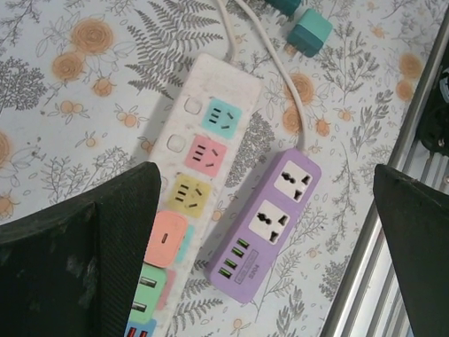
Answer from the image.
Along its longest axis, the purple power strip at (243,259) measures 6.2 in.
The breadth of the purple power strip at (243,259) is about 2.1 in.
Measured from the camera, the white power strip at (193,152) is 13.4 in away.
